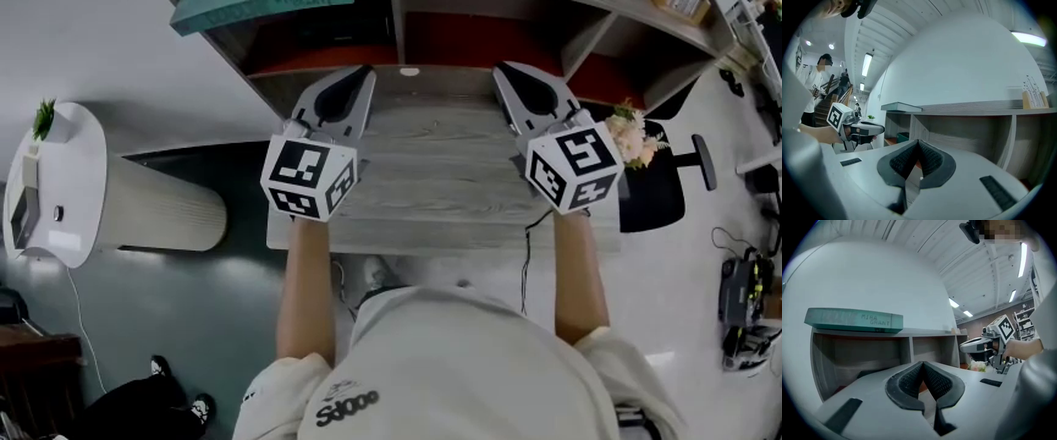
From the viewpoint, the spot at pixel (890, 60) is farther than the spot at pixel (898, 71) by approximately 61.6 centimetres.
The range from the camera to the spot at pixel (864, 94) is 375.5 centimetres.
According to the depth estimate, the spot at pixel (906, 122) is 50.2 centimetres from the camera.
